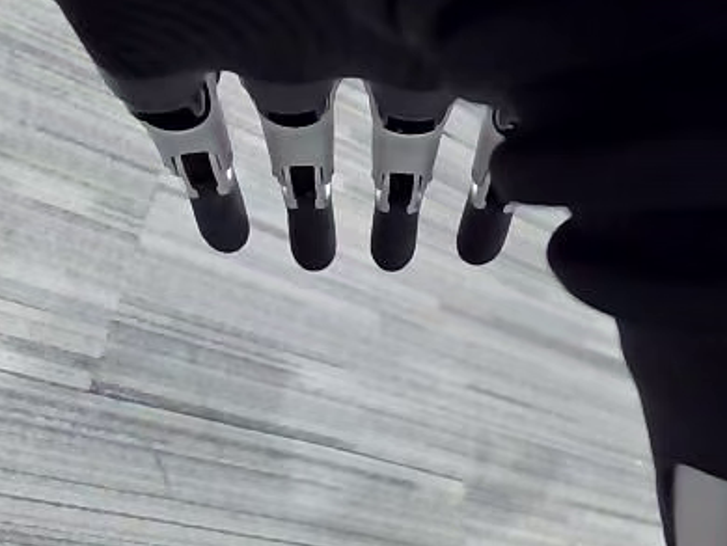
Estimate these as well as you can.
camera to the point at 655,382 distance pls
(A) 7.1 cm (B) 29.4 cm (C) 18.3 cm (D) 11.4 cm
(A)

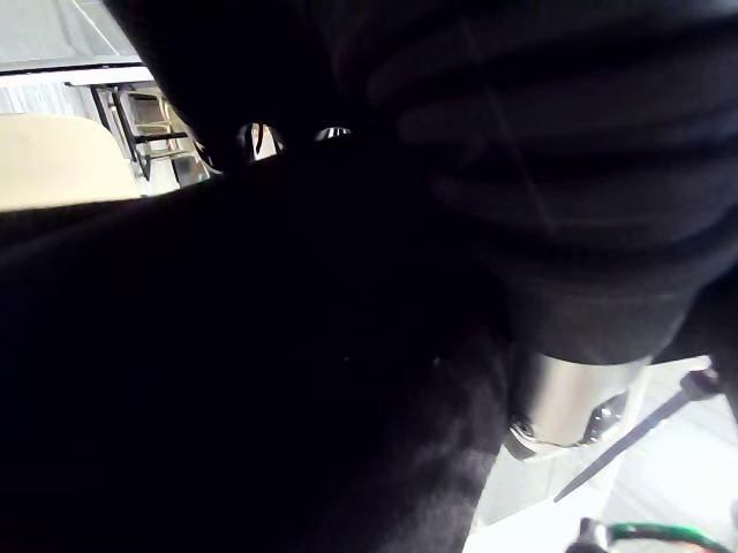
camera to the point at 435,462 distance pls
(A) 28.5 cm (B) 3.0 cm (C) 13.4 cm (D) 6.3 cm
(D)

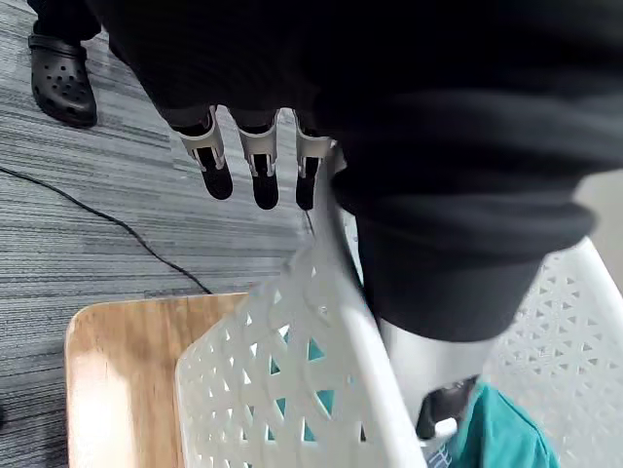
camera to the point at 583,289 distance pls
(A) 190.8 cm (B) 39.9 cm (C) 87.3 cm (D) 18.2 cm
(D)

